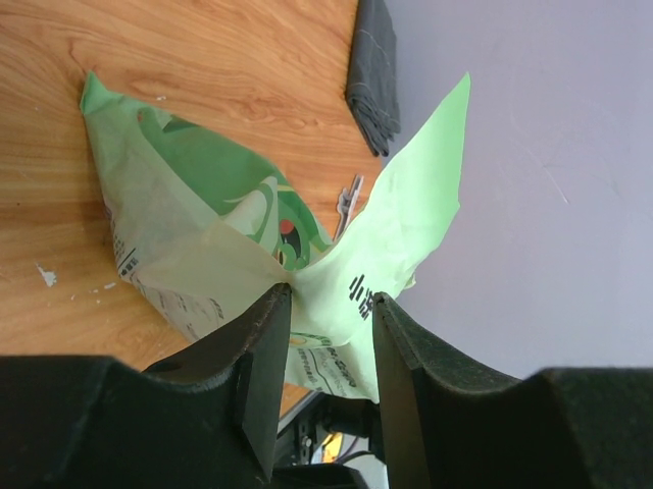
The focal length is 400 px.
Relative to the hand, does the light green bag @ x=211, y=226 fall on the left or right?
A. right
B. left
B.
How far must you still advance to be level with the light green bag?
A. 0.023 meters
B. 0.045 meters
B.
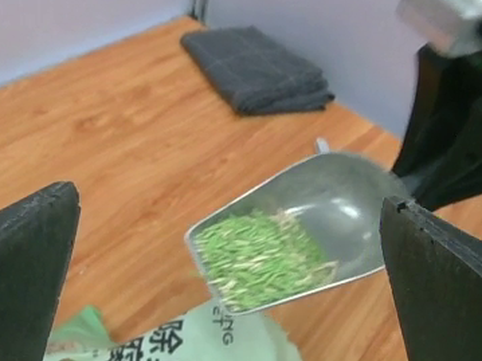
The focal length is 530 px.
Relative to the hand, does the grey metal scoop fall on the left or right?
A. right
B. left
A.
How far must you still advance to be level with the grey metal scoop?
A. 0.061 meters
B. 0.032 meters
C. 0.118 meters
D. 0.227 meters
C.
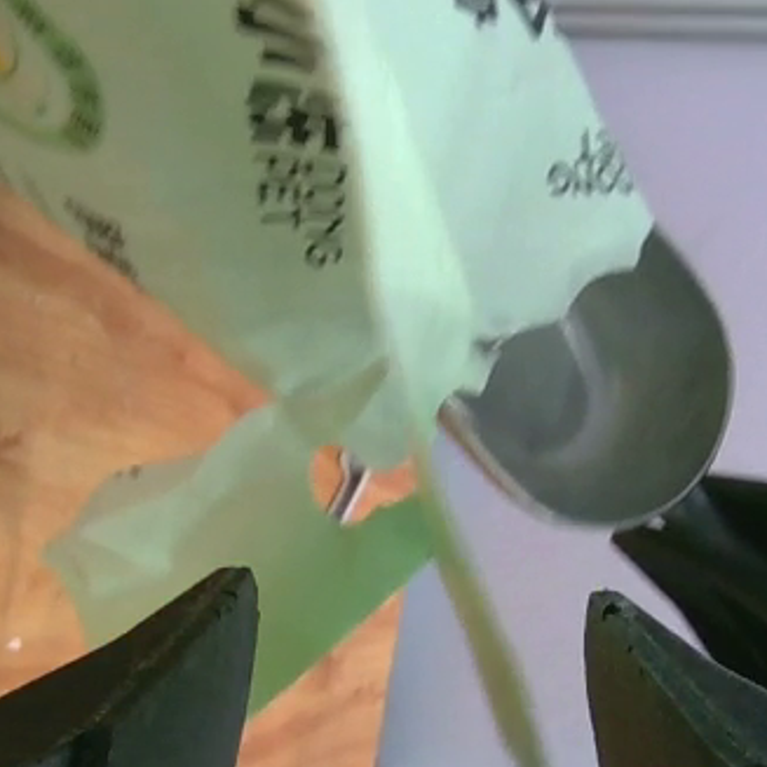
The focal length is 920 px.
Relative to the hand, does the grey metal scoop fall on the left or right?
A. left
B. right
B.
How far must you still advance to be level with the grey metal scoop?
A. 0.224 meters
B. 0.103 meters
B.
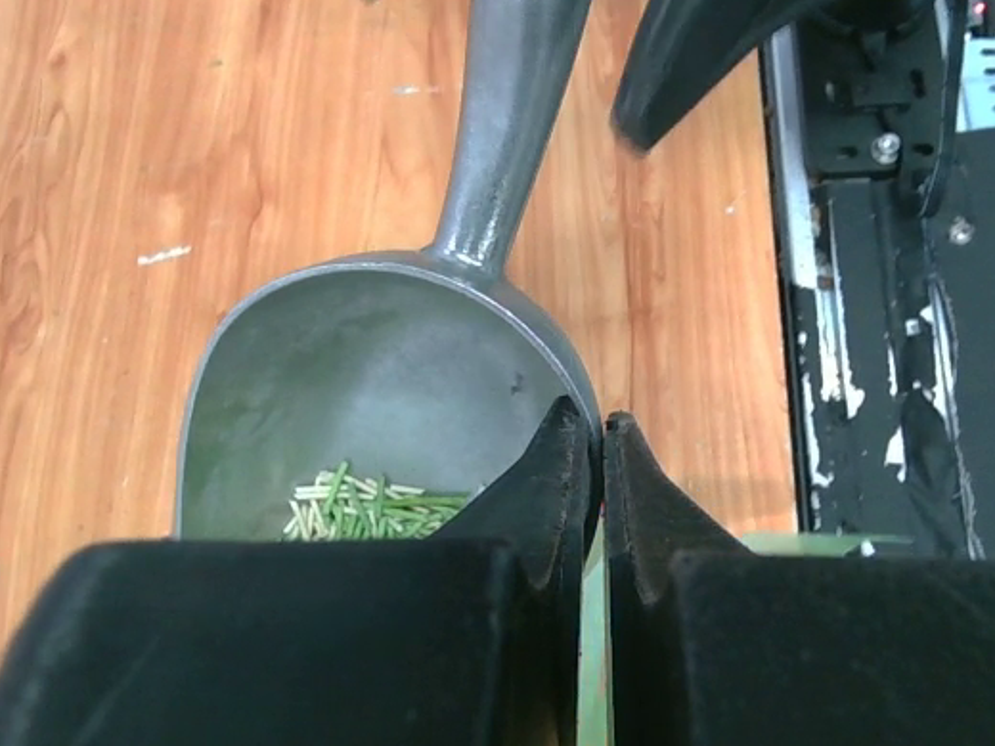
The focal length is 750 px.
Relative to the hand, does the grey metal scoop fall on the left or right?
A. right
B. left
B.
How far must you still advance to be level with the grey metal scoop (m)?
0.009 meters.
